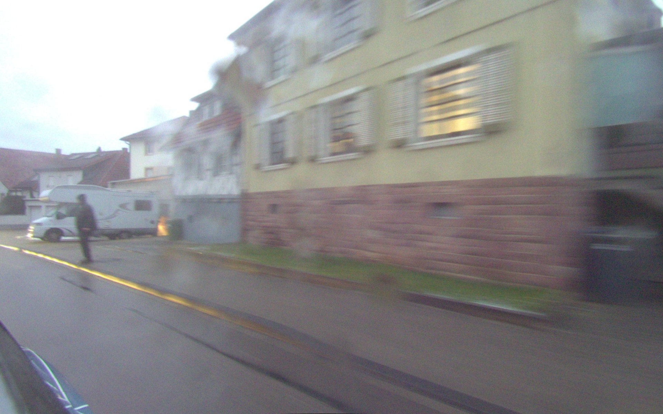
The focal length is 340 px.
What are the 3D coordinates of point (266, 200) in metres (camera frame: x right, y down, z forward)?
(-2.04, -0.16, 11.67)

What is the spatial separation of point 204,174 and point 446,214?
37.9 ft

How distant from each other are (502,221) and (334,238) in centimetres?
428

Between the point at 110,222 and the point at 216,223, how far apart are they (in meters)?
8.47

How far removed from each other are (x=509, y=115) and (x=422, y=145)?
1.74 meters

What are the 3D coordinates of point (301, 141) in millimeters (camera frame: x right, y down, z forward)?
(-728, -1874, 10299)

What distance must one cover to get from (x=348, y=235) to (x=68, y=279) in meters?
6.69

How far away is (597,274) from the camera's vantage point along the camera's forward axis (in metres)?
5.62

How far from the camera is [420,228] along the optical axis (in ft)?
23.9

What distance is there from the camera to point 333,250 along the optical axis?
9.22m

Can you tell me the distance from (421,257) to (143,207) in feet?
60.7

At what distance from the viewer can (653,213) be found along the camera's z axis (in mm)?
6921

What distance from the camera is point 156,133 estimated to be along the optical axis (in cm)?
3867

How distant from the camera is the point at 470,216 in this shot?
650cm

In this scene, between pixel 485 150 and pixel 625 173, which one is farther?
pixel 625 173

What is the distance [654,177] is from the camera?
18.7 ft

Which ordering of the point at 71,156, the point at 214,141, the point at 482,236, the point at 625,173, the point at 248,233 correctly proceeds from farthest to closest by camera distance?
1. the point at 71,156
2. the point at 214,141
3. the point at 248,233
4. the point at 625,173
5. the point at 482,236

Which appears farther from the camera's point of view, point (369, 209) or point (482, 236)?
point (369, 209)

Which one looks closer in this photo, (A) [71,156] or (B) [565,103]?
(B) [565,103]

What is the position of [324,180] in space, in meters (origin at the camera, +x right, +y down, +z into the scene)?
(-0.05, -0.67, 9.54)

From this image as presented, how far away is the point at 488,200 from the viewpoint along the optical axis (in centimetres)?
629

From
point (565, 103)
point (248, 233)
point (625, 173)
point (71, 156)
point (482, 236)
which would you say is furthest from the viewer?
point (71, 156)

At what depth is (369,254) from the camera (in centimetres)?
827
